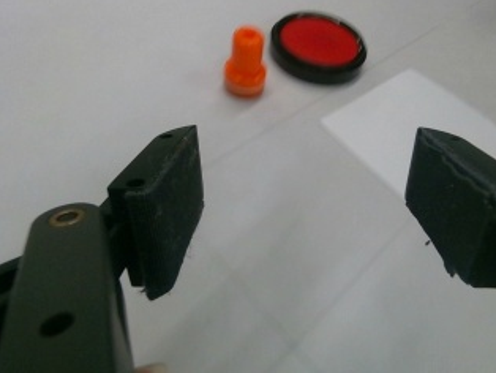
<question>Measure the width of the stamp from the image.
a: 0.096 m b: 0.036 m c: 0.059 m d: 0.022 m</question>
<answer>d</answer>
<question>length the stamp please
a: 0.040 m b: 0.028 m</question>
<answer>a</answer>
